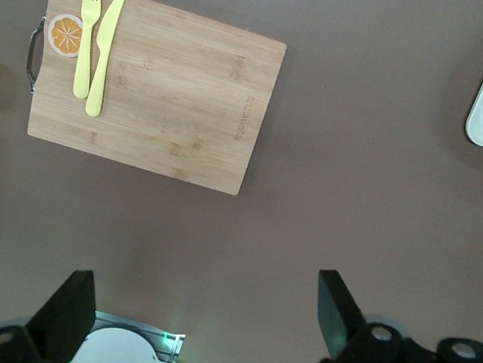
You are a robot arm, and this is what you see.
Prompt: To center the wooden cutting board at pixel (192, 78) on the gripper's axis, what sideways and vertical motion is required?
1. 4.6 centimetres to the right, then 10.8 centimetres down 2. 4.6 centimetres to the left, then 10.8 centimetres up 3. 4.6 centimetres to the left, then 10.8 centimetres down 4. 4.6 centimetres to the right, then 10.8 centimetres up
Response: 2

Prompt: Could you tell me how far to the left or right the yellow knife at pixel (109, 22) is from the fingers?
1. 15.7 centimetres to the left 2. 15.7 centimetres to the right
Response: 1

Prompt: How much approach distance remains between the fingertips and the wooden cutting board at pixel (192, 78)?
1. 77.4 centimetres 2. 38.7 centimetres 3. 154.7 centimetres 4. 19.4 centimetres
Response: 2

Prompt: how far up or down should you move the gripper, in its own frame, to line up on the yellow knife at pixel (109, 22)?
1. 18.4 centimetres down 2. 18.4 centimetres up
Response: 2

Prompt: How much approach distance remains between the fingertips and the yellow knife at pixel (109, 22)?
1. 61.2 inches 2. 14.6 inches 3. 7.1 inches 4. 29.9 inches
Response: 2

